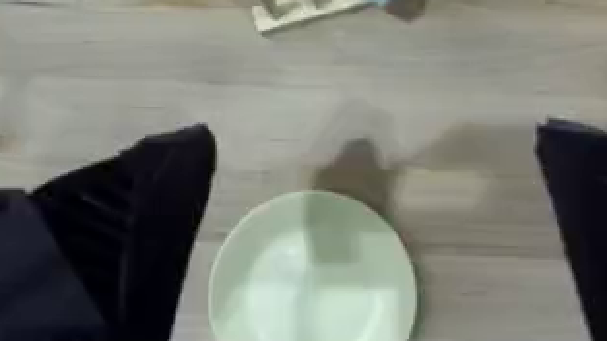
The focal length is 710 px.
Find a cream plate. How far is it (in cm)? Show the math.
Pixel: (313, 293)
Edge pixels: (214, 264), (416, 288)
Apparent size = √((416 − 214)² + (288 − 264)²) = 203 px
Physical size ≈ 11.3 cm
Distance from the camera = focal length × physical size / apparent size = 710 × 11.3 / 203 = 39.5 cm
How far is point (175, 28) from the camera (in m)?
0.422
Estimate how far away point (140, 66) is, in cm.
42.0
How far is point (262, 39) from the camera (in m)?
0.419
